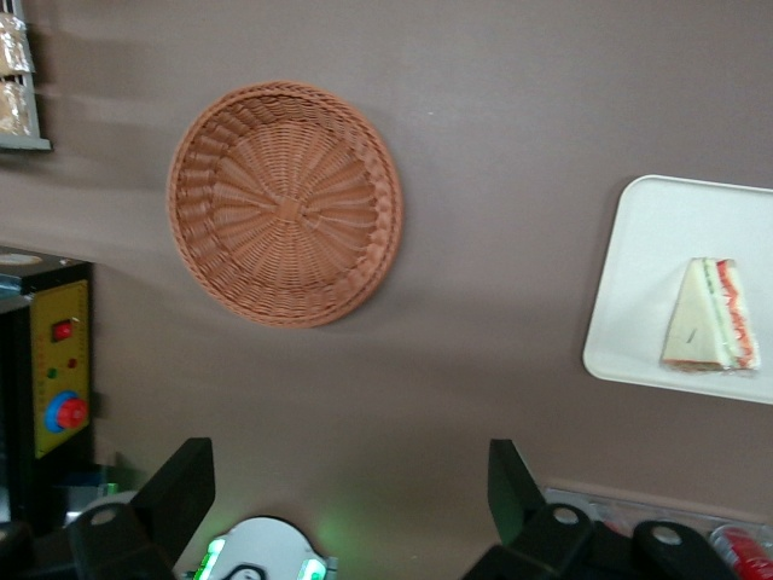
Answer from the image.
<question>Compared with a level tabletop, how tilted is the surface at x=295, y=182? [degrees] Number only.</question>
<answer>3</answer>
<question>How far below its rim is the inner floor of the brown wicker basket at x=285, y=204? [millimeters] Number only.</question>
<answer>46</answer>
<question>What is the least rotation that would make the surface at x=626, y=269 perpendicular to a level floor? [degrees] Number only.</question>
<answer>90</answer>
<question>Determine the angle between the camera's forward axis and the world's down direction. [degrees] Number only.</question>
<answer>14</answer>
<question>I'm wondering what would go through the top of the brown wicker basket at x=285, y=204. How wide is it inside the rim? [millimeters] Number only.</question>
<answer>277</answer>
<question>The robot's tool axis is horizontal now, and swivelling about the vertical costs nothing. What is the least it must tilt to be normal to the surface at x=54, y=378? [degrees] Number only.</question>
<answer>1</answer>
